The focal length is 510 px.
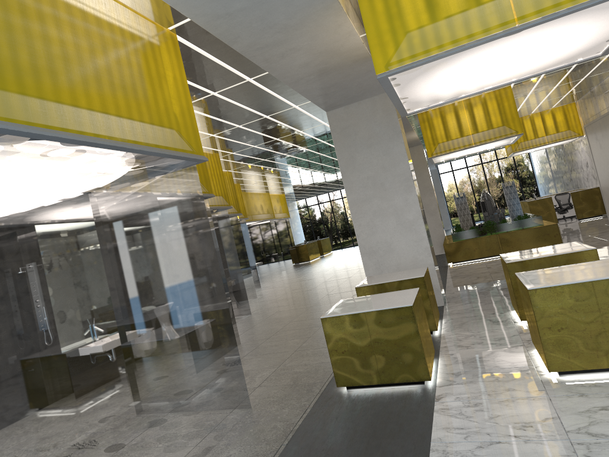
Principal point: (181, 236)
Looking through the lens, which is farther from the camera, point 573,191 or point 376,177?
point 573,191

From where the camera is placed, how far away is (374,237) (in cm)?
1284

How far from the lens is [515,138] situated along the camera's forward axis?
18.8m

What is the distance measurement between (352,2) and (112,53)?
443 centimetres

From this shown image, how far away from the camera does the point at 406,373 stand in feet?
23.1

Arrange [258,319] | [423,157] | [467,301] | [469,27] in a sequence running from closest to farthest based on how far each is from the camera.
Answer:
[469,27]
[467,301]
[258,319]
[423,157]

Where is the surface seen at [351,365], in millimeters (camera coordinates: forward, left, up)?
(7385, -2467, -1873)

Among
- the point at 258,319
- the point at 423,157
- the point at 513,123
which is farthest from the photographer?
the point at 423,157

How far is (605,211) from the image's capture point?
25148 mm

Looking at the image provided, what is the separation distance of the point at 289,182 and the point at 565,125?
14889mm

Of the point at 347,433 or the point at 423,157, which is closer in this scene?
the point at 347,433

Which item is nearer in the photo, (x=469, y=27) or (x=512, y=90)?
(x=469, y=27)

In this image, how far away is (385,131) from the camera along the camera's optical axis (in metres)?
12.6

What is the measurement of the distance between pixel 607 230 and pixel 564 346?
17768 millimetres

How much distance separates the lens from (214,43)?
8647 millimetres

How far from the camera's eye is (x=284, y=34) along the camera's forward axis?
24.7ft

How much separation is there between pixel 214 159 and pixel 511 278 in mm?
10691

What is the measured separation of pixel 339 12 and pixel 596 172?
81.6ft

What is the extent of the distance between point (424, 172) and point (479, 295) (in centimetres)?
1367

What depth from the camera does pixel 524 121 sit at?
87.5 feet

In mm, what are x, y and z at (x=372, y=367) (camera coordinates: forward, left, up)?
(7246, -2726, -1872)

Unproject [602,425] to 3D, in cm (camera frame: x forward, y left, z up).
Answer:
(489, -405, -182)

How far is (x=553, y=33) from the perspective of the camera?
6.21 meters
